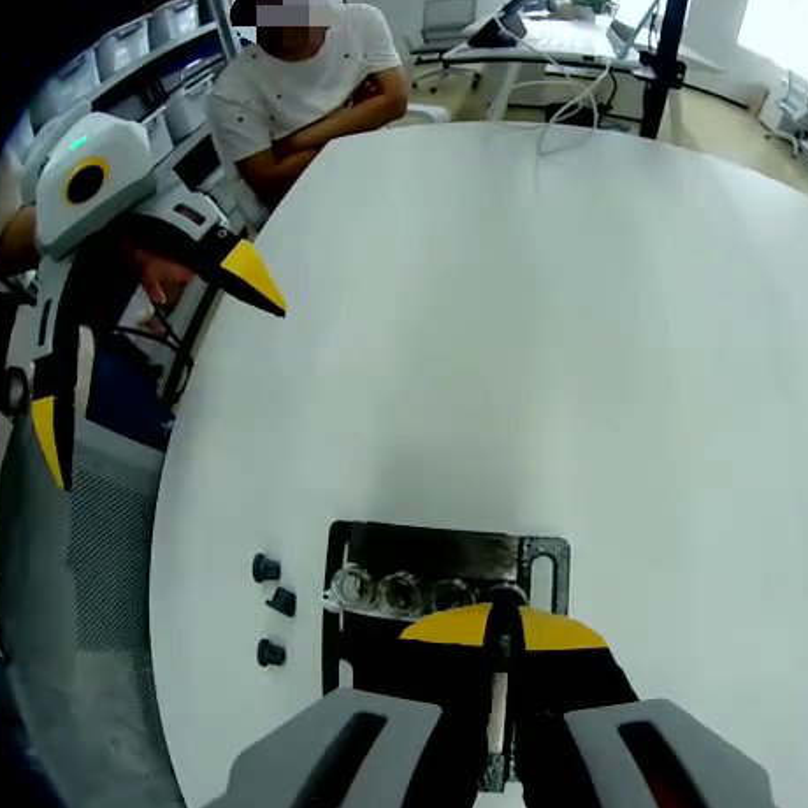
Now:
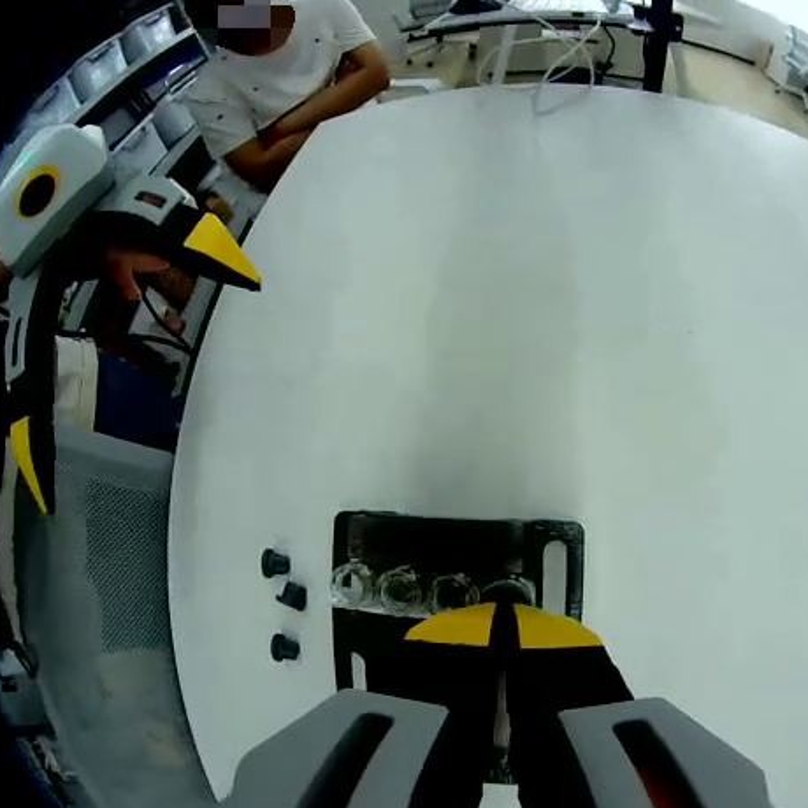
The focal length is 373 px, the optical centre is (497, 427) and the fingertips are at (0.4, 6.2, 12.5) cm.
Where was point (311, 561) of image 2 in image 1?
[303, 568]
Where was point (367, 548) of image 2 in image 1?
[366, 555]
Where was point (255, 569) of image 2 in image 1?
[245, 573]
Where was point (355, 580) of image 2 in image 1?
[356, 583]
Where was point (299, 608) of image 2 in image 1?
[288, 614]
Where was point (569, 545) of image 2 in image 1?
[556, 560]
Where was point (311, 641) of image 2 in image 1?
[298, 647]
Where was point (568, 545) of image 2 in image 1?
[554, 560]
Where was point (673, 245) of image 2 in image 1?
[658, 285]
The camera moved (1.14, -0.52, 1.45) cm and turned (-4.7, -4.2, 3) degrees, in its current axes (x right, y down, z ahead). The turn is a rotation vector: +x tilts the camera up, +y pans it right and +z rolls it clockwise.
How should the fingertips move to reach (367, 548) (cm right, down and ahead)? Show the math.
In image 1: (366, 555)
Lens distortion: large, but it mostly cancels out here
With the camera's turn undone = (366, 555) rotated by (4.7, 4.2, -3) degrees = (404, 525)
Shift in x = 404 − 367 = 37 px
Pixels from centre = 404 − 497 = -93 px
Depth = (focal length × move right − pixels from centre × move ahead) ÷ shift = (373 × 1.14 − (-93) × 1.45) ÷ 37 = (425.22 − (-134.85)) ÷ 37 = 560.07 ÷ 37 = 15.1 cm
Right of the camera ≈ -5.7 cm
Down from the camera ≈ 5.4 cm
From the fingertips = (right, down, depth) − fingertips = (-5.7, 5.4, 15.1) − (0.4, 6.2, 12.5) = (-6.1, -0.8, 2.6) cm
Between the fingers? no
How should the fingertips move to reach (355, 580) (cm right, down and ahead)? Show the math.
In image 1: (356, 583)
Lens distortion: large, but it mostly cancels out here
With the camera's turn undone = (356, 583) rotated by (4.7, 4.2, -3) degrees = (397, 551)
Shift in x = 397 − 355 = 42 px
Pixels from centre = 397 − 497 = -100 px
Depth = (focal length × move right − pixels from centre × move ahead) ÷ shift = (373 × 1.14 − (-100) × 1.45) ÷ 42 = (425.22 − (-145)) ÷ 42 = 570.22 ÷ 42 = 13.6 cm
Right of the camera ≈ -5.8 cm
Down from the camera ≈ 6.3 cm
From the fingertips = (right, down, depth) − fingertips = (-5.8, 6.3, 13.6) − (0.4, 6.2, 12.5) = (-6.2, 0.1, 1.1) cm
Between the fingers? no
